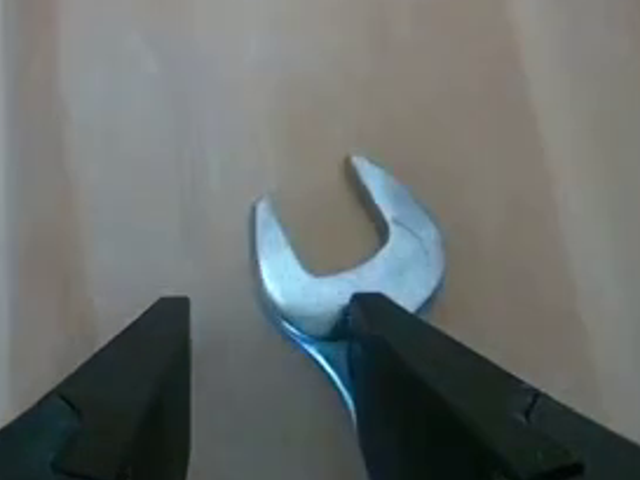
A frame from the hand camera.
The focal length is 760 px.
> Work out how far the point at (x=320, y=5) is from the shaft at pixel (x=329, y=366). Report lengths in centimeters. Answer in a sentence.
The vector from the point at (x=320, y=5) to the shaft at pixel (x=329, y=366) has a length of 5.6cm.
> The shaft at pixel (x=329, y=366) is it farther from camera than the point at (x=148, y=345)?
Yes.
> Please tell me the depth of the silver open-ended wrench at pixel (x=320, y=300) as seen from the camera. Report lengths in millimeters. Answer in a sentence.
The estimated depth of the silver open-ended wrench at pixel (x=320, y=300) from the camera is 108mm.
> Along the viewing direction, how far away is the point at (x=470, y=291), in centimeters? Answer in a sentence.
Relative to the camera, the point at (x=470, y=291) sits at a depth of 11.4cm.
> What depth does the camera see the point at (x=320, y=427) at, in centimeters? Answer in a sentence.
The point at (x=320, y=427) appears at a camera distance of 10.7cm.
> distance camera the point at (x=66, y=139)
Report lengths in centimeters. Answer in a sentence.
Along the camera's viewing axis, the point at (x=66, y=139) is 11.1cm out.
